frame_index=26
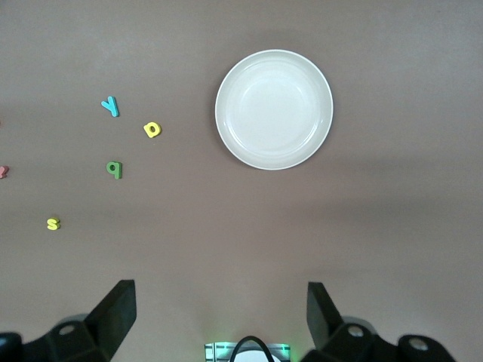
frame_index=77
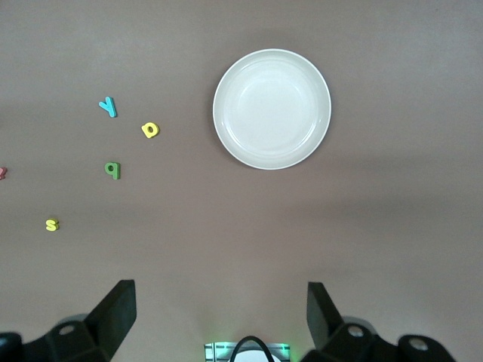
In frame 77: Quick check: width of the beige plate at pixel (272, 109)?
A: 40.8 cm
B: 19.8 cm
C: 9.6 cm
B
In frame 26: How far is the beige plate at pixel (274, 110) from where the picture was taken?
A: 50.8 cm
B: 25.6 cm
A
